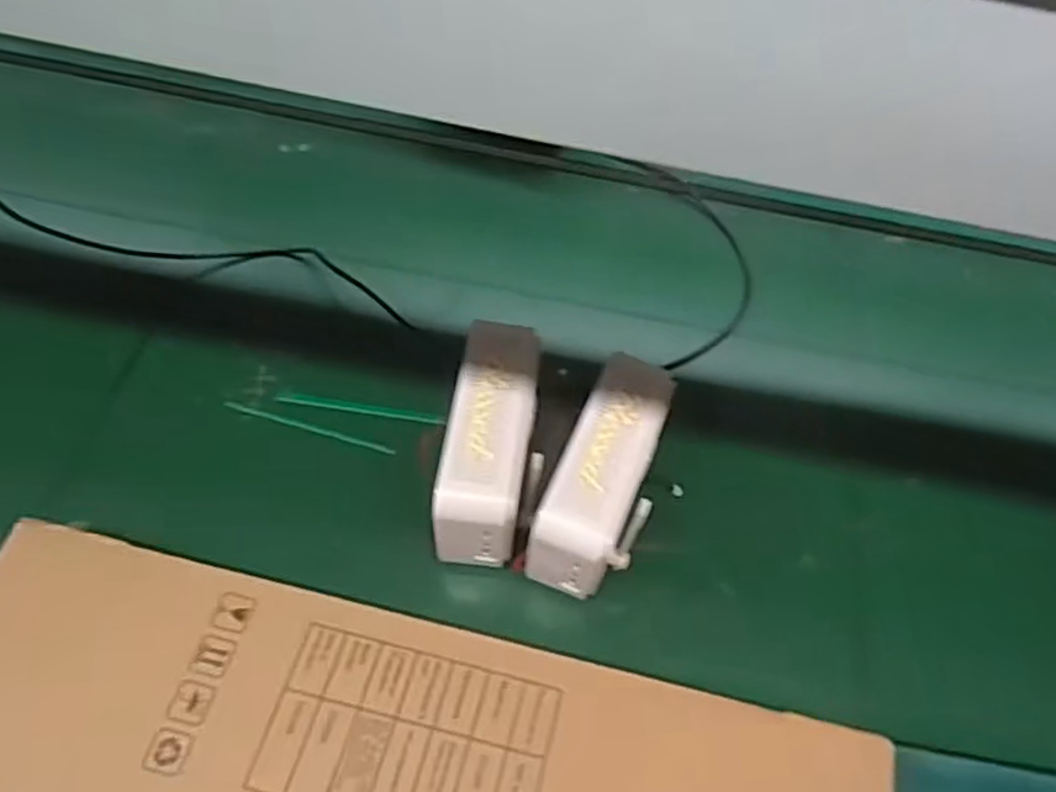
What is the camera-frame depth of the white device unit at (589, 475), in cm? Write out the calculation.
Opposite edges: (649, 364), (558, 591)
Physical span parallel to the image plane ≈ 14.8 cm
Span in pixels = √((649 − 558)² + (591 − 364)²) = 245 px
Focal length ≈ 790 px
Depth = focal length × physical span ÷ span in pixels = 790 × 14.8 ÷ 245 = 47.7 cm
